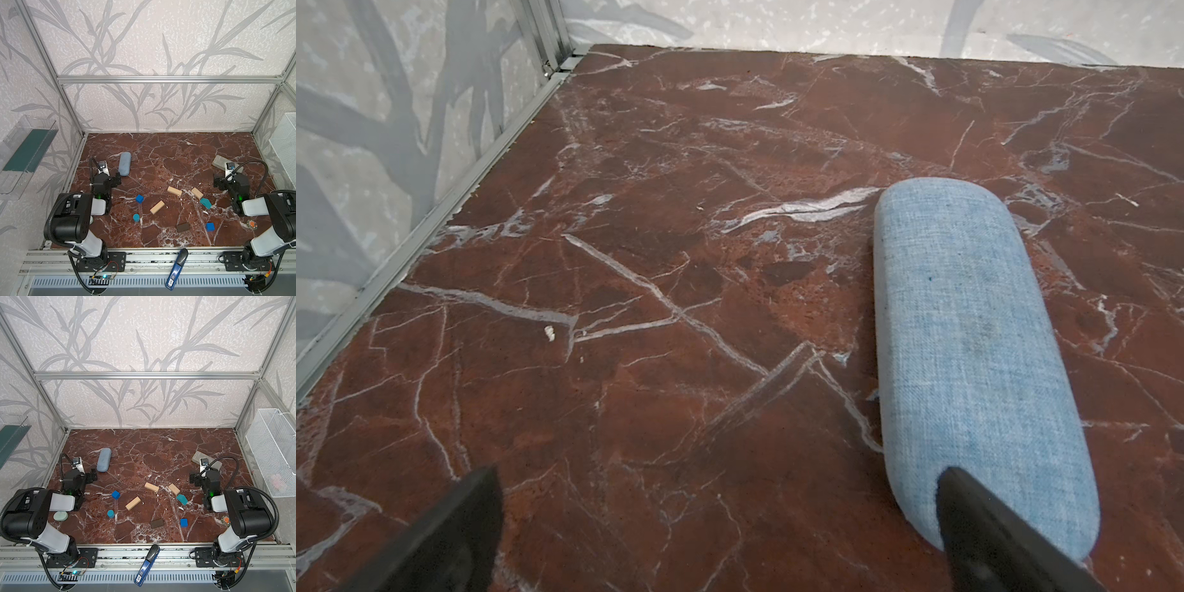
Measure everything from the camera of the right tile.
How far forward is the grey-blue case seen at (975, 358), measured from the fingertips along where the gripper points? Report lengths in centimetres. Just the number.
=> 5.5
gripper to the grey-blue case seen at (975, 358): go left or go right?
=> right
